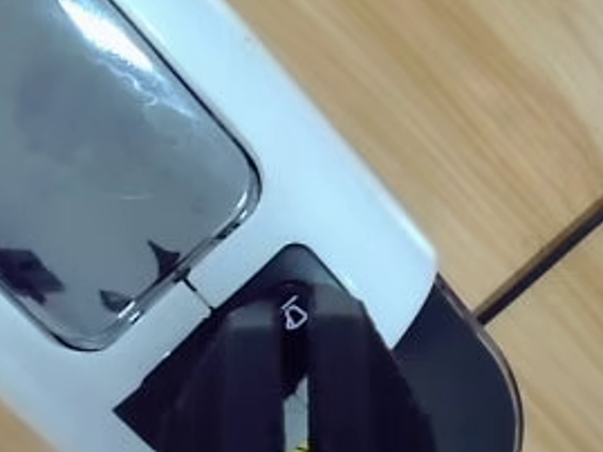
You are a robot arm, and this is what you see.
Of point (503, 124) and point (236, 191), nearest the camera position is point (236, 191).
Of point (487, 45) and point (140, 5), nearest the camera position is point (140, 5).
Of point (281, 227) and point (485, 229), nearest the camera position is point (281, 227).
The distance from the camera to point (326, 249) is 13.7 cm.
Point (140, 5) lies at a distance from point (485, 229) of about 26.9 cm.
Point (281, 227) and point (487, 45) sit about 27.3 cm from each other.
